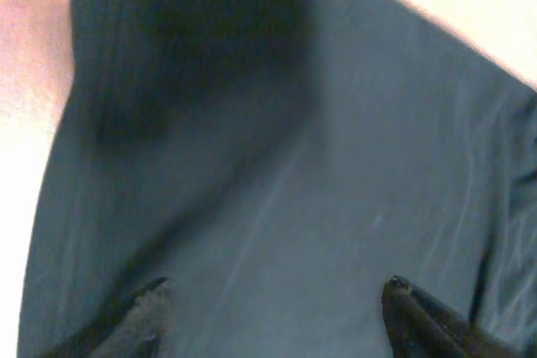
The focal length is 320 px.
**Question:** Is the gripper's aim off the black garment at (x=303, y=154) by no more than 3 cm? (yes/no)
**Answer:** Yes.

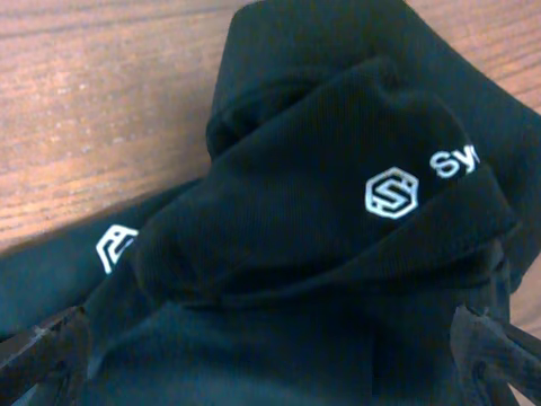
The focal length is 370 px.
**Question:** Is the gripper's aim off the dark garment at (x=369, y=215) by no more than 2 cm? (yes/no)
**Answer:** No.

